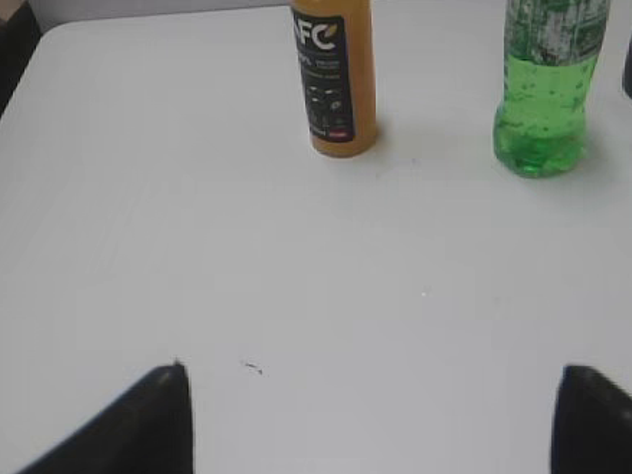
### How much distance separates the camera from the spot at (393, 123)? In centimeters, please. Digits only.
57.5

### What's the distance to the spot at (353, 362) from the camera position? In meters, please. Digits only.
0.418

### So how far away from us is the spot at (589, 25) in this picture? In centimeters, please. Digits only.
39.4

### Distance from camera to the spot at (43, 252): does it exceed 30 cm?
Yes

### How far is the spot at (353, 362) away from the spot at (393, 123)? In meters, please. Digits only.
0.233

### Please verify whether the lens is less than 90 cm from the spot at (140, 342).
Yes

